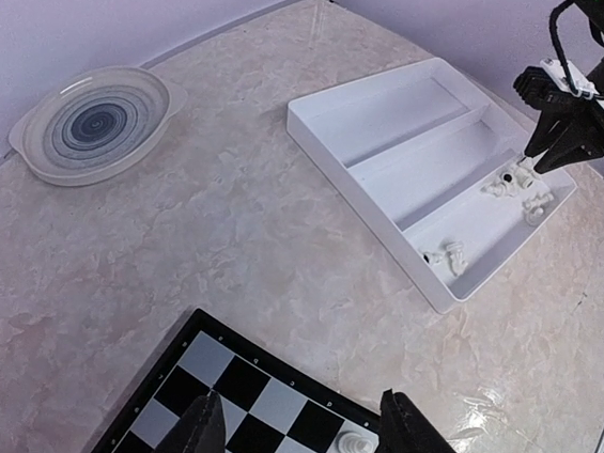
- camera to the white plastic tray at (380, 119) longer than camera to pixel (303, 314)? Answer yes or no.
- yes
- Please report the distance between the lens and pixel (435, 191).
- approximately 39.1 centimeters
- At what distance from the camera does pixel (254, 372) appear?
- approximately 26.3 centimeters
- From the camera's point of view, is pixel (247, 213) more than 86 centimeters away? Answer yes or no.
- no
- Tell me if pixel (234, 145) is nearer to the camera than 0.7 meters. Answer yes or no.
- yes
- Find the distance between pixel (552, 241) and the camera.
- approximately 37.9 centimeters
